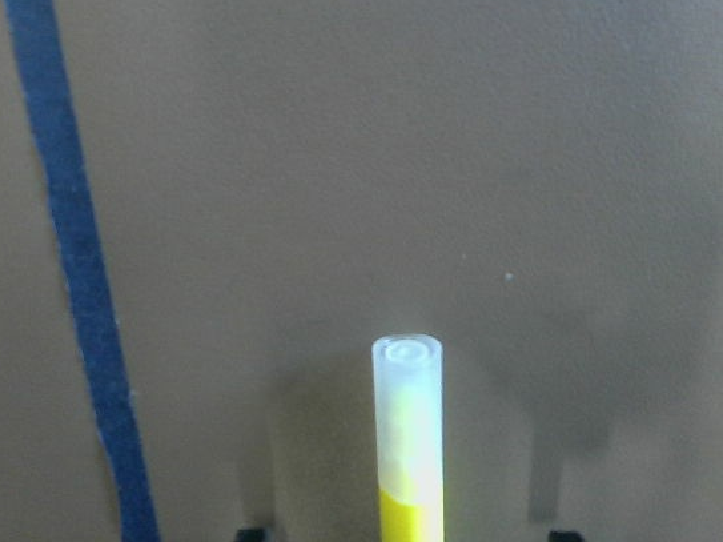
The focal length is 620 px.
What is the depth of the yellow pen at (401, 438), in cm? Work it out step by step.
Actual span ≈ 1.6 cm
Endpoints: (375, 438), (442, 438)
Apparent span = 442 - 375 = 67 px
Depth = focal length × actual span / apparent span = 620 × 1.6 / 67 = 14.8 cm
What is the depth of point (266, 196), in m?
0.137
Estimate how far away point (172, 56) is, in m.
0.129
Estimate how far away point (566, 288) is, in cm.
14.3
